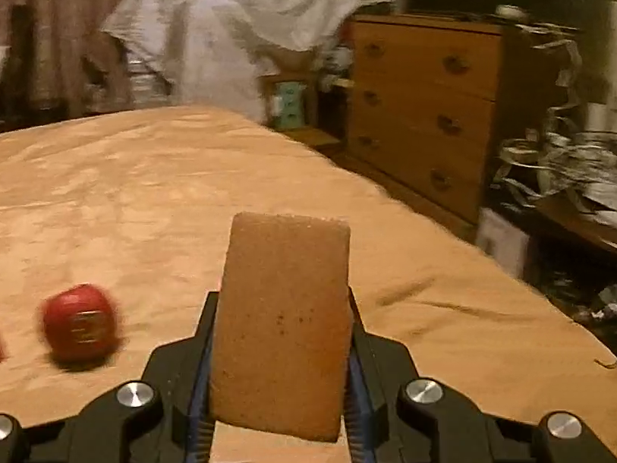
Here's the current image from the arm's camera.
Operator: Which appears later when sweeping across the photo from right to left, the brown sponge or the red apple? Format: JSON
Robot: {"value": "the red apple"}
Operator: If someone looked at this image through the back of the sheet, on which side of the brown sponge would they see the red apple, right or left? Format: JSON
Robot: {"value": "right"}
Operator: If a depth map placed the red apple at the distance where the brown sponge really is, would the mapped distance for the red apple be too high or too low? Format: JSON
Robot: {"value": "too low"}
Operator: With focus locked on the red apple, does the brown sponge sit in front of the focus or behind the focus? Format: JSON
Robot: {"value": "in front of the focus"}
